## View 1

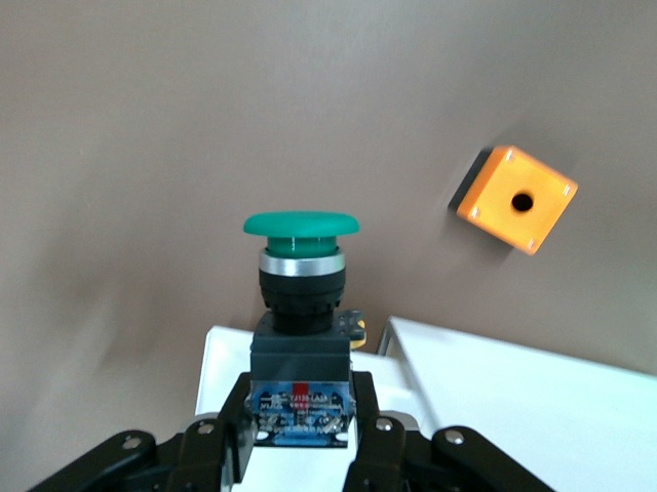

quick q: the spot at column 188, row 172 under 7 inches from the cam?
no
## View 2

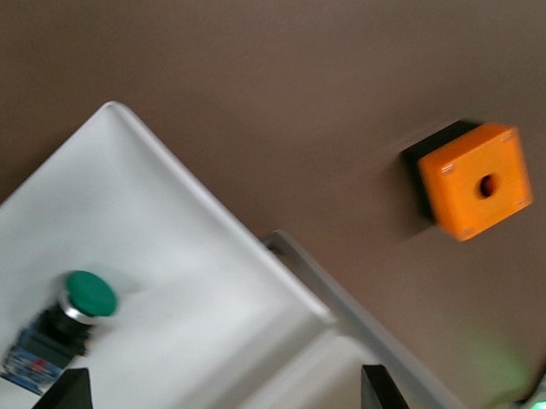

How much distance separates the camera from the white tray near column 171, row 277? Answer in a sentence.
Along the camera's viewing axis, the white tray near column 171, row 277 is 13.0 inches out.
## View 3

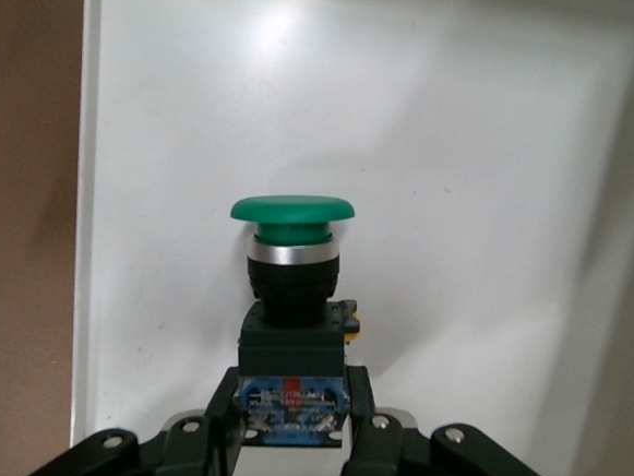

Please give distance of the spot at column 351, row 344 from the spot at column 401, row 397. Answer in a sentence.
The spot at column 351, row 344 and the spot at column 401, row 397 sit about 1.3 inches from each other.
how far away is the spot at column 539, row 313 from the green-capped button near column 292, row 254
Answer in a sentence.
Measured in 3D, the distance from the green-capped button near column 292, row 254 to the spot at column 539, row 313 is 4.4 inches.
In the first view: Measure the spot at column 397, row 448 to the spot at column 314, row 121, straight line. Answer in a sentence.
The Euclidean distance from the spot at column 397, row 448 to the spot at column 314, row 121 measures 13.9 inches.
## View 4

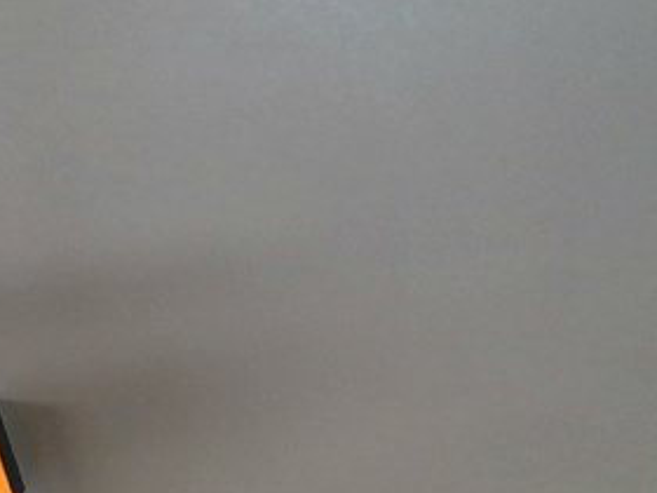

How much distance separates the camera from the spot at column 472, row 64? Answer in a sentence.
The spot at column 472, row 64 lies at roughly 25.8 inches from the camera.
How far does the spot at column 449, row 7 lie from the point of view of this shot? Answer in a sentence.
The z-distance from the camera to the spot at column 449, row 7 is 25.4 inches.
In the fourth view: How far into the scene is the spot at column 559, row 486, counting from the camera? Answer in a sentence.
The distance between the lens and the spot at column 559, row 486 is 28.1 inches.
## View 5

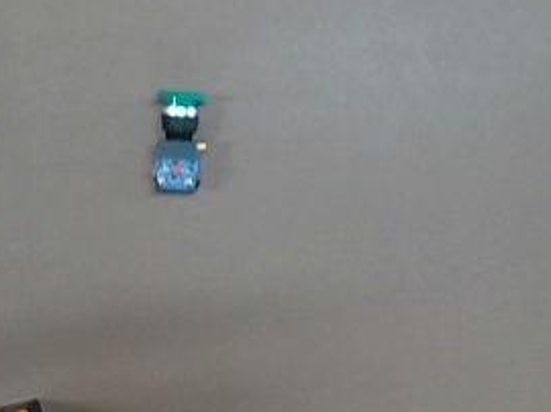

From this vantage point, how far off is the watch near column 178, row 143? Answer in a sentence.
The depth of the watch near column 178, row 143 is 24.6 inches.
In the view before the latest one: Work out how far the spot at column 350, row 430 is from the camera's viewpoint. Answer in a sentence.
Looking through the camera, the spot at column 350, row 430 is about 27.1 inches away.
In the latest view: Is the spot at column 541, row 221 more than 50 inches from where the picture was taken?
no
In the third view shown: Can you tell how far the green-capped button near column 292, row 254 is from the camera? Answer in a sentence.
From the lens, the green-capped button near column 292, row 254 is about 5.0 inches away.
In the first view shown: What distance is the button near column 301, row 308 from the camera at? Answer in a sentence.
Measured from the camera, the button near column 301, row 308 is 5.2 inches away.
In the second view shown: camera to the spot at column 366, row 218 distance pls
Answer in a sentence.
The spot at column 366, row 218 has a depth from the camera of 17.6 inches.
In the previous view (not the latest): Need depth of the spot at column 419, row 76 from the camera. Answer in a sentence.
The camera depth at the spot at column 419, row 76 is 25.7 inches.
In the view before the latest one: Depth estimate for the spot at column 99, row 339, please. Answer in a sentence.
The spot at column 99, row 339 appears at a camera distance of 25.9 inches.
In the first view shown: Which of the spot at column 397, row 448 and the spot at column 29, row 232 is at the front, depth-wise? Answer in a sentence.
Comparing the spot at column 397, row 448 with the spot at column 29, row 232, the nearer to the camera is the spot at column 397, row 448.
